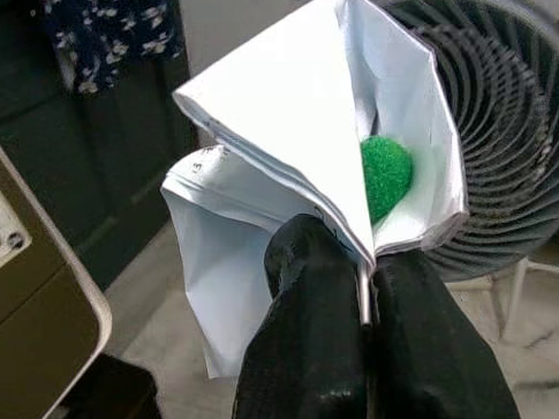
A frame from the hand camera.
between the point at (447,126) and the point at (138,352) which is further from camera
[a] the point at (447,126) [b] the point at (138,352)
b
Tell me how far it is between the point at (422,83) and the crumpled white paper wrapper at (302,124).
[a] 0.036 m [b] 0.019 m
a
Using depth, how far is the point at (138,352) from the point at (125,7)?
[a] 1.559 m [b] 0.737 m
b
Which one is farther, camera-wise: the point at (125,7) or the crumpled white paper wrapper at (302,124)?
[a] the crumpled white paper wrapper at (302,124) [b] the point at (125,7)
b
